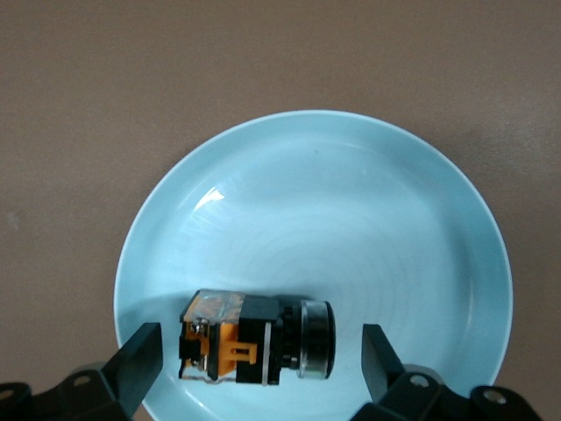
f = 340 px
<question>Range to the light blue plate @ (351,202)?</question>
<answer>167 mm</answer>
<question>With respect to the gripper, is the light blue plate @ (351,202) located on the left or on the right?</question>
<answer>right</answer>
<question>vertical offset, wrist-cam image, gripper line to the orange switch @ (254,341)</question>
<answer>11 mm up</answer>
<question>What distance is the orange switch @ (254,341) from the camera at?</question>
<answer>142 mm</answer>
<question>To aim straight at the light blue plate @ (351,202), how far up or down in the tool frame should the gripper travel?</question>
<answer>68 mm up</answer>
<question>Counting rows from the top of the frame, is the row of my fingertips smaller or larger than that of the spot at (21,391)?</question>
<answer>smaller</answer>
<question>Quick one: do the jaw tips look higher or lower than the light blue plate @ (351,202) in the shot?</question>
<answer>lower</answer>
